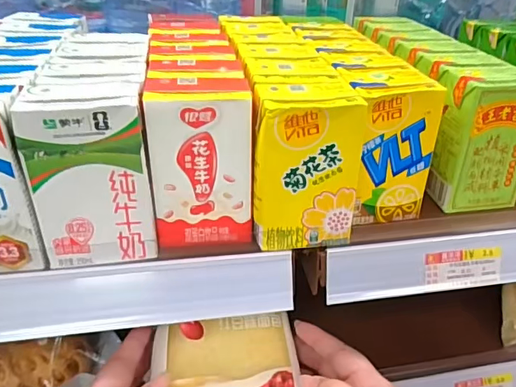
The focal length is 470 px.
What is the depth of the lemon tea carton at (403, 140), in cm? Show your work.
Edge pixels: (385, 80), (388, 222)
True size ~ 10.6 cm
Size in pixels = sqrt((388 - 385)**2 + (222 - 80)**2) = 142 px
Depth = focal length * true size / size in pixels = 470 * 10.6 / 142 = 35.1 cm
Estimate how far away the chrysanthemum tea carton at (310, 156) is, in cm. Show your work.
Edge pixels: (305, 82), (305, 247)
True size ~ 11.3 cm
Size in pixels = 247 - 82 = 165 px
Depth = focal length * true size / size in pixels = 470 * 11.3 / 165 = 32.2 cm
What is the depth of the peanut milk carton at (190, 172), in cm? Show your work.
Edge pixels: (196, 77), (202, 244)
True size ~ 11.4 cm
Size in pixels = sqrt((202 - 196)**2 + (244 - 77)**2) = 167 px
Depth = focal length * true size / size in pixels = 470 * 11.4 / 167 = 32.1 cm
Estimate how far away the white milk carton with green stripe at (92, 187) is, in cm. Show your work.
Edge pixels: (70, 85), (92, 265)
True size ~ 11.3 cm
Size in pixels = sqrt((92 - 70)**2 + (265 - 85)**2) = 181 px
Depth = focal length * true size / size in pixels = 470 * 11.3 / 181 = 29.3 cm
